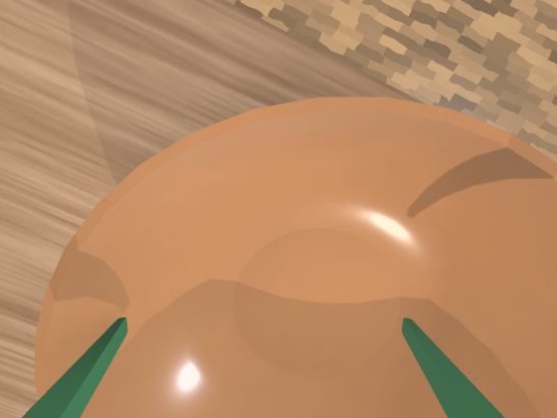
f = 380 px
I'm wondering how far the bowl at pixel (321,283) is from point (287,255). About 0.019 metres.
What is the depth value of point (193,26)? About 0.138 metres.
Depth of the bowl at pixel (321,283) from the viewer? About 0.163 metres.
